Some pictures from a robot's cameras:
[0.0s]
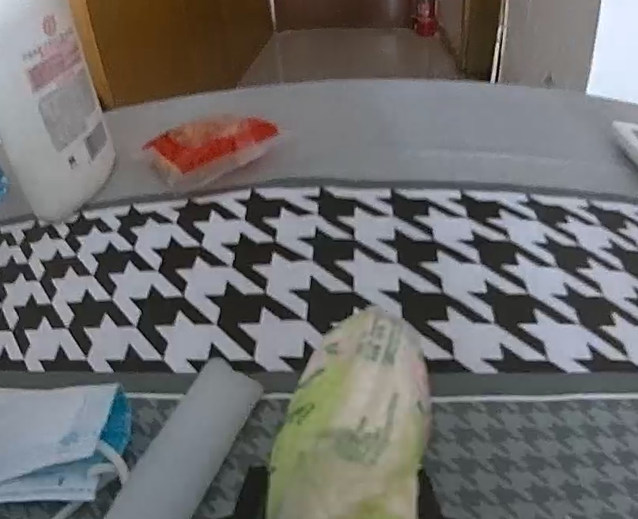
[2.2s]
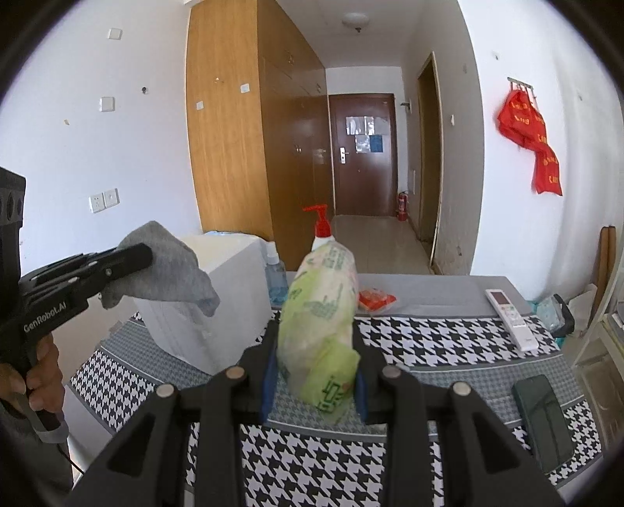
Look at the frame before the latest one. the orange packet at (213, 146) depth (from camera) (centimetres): 26
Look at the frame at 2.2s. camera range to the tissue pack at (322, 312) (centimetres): 10
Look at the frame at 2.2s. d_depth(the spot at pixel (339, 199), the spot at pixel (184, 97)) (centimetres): 261
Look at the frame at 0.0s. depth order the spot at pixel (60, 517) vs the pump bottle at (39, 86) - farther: pump bottle at (39, 86)
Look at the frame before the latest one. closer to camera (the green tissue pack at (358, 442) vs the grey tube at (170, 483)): green tissue pack
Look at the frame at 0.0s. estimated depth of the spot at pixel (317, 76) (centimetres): 256
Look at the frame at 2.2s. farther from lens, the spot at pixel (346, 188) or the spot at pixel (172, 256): spot at pixel (346, 188)
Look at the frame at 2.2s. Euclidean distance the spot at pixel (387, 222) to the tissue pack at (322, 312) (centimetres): 354
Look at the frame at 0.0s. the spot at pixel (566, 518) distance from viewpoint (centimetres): 11
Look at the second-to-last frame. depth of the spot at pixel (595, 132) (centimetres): 30
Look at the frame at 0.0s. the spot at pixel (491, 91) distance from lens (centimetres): 35
